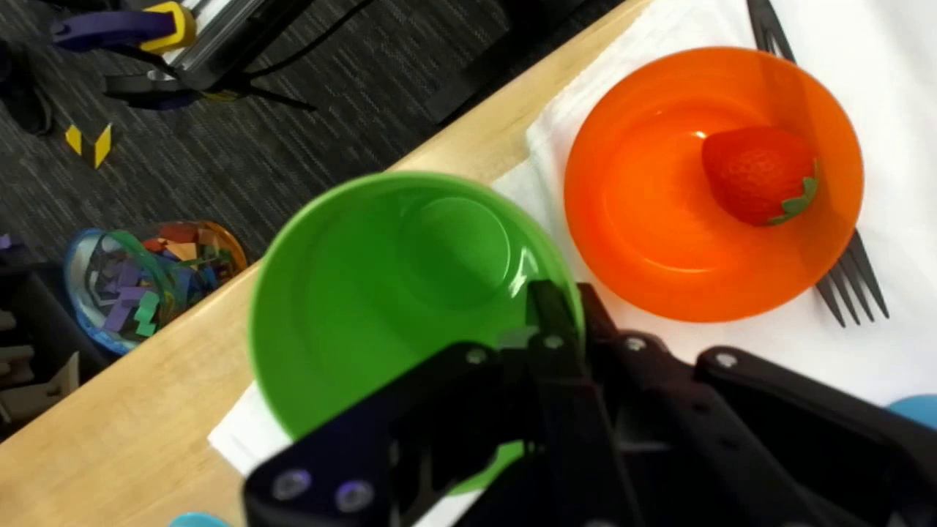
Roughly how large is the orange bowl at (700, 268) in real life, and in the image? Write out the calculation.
Actual size ≈ 12.0 cm
Opposite edges: (713, 47), (713, 320)
Size in the image = 320 - 47 = 273 px
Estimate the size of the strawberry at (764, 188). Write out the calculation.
Actual size ≈ 4.3 cm
Opposite edges: (754, 128), (770, 224)
Size in the image = √((770 - 754)² + (224 - 128)²) = 97 px
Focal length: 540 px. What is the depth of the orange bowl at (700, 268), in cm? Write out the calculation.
Distance from the camera = focal length × actual size / size in the image = 540 × 12.0 / 273 = 23.7 cm
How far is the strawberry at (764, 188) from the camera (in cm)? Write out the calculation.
Distance from the camera = focal length × actual size / size in the image = 540 × 4.3 / 97 = 23.9 cm
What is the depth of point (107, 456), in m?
0.386
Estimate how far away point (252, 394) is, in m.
0.348
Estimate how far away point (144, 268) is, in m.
1.157
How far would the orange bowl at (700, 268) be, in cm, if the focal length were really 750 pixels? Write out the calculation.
Distance from the camera = focal length × actual size / size in the image = 750 × 12.0 / 273 = 33.0 cm
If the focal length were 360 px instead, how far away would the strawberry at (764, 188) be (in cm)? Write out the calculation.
Distance from the camera = focal length × actual size / size in the image = 360 × 4.3 / 97 = 16.0 cm
